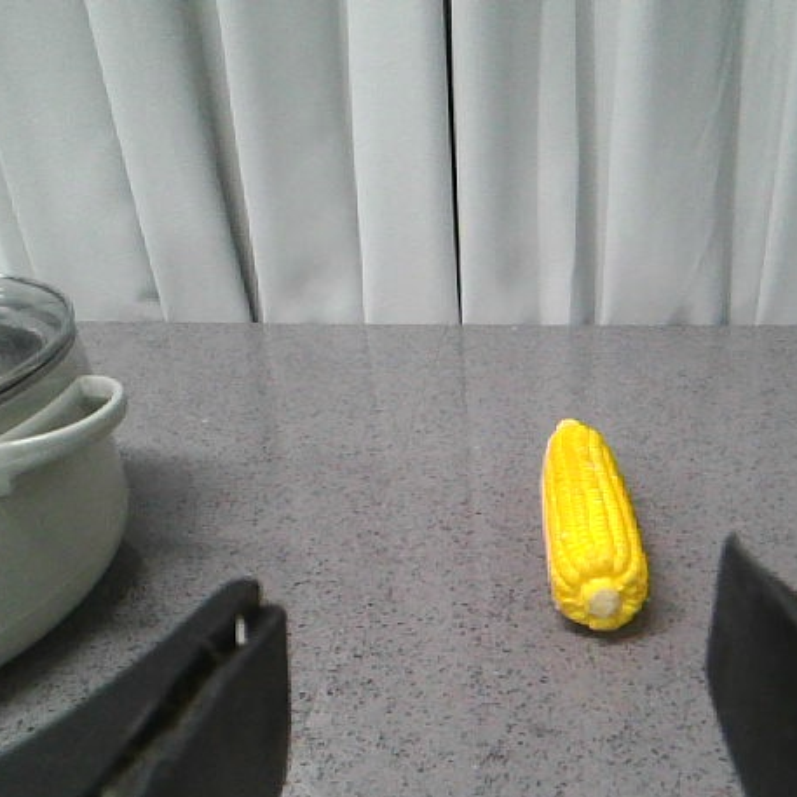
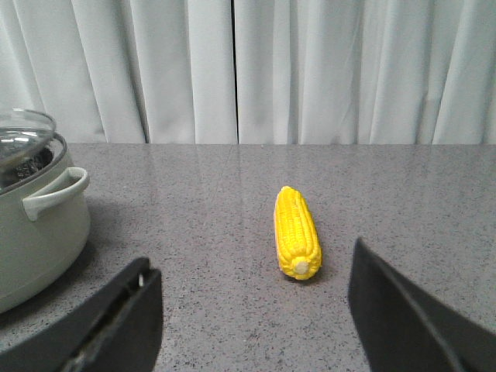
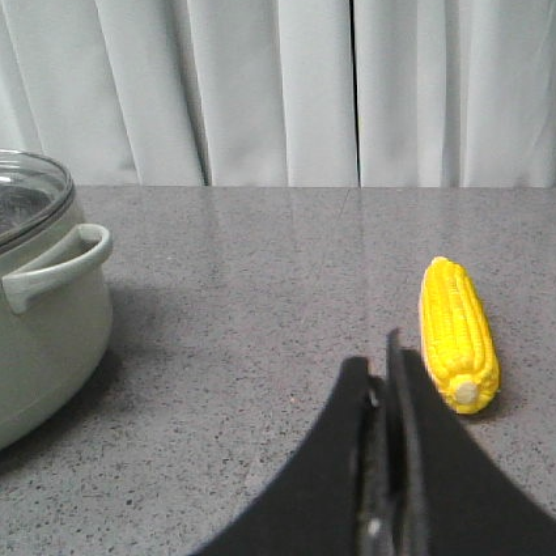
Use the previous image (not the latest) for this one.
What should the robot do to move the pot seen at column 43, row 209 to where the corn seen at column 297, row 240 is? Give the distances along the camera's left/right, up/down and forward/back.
24.6 centimeters right, 3.7 centimeters down, 4.6 centimeters forward.
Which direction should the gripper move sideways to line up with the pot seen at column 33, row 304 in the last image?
Left.
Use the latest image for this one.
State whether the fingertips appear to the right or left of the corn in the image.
Left.
